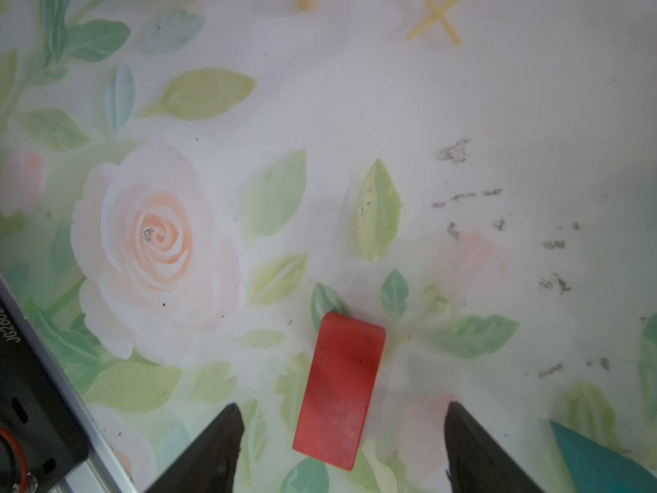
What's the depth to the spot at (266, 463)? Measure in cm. 14.4 centimetres
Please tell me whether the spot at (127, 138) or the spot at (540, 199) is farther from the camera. the spot at (127, 138)
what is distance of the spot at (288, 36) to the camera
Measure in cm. 14.0 centimetres
